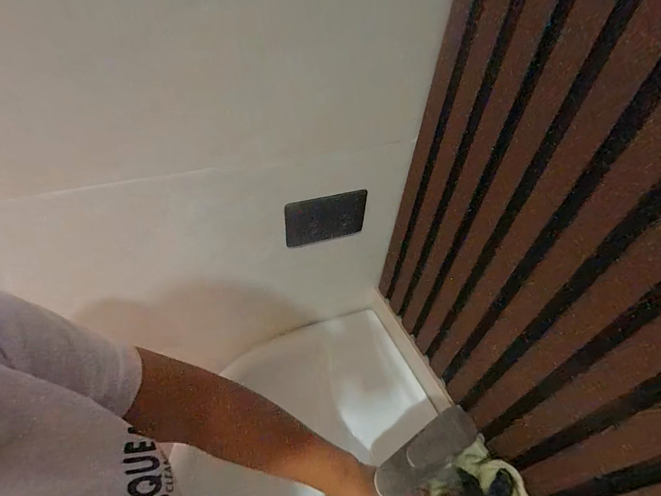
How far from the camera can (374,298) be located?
59.7 centimetres

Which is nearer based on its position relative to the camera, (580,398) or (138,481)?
(138,481)

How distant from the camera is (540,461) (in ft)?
1.123

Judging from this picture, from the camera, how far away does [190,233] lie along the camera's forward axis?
381 millimetres

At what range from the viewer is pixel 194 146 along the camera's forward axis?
11.22 inches

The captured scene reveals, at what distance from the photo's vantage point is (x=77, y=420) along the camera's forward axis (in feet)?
0.628

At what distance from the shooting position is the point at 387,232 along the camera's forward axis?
513 mm

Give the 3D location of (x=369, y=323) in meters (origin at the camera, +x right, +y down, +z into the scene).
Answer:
(0.074, 0.144, 0.605)

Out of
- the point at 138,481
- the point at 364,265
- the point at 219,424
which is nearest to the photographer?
the point at 138,481

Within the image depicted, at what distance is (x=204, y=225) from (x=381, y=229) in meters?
0.264

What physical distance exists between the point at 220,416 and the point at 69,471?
16.9 centimetres

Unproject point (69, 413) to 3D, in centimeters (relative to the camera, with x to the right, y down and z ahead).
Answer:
(-15.5, 9.8, 18.9)

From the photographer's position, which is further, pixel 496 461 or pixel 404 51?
pixel 496 461

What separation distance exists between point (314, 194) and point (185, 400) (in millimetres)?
269

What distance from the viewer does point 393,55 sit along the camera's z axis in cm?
23.2

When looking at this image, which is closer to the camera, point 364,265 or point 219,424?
point 219,424

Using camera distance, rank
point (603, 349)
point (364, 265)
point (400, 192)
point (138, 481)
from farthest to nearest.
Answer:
point (364, 265) → point (400, 192) → point (603, 349) → point (138, 481)

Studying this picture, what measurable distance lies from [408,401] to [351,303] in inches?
7.64

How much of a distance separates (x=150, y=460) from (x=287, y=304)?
331mm

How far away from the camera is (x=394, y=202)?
1.549ft

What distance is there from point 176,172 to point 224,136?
7.2cm

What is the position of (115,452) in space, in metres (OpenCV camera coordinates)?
(-0.138, 0.131, 0.204)

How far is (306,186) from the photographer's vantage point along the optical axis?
38.9cm
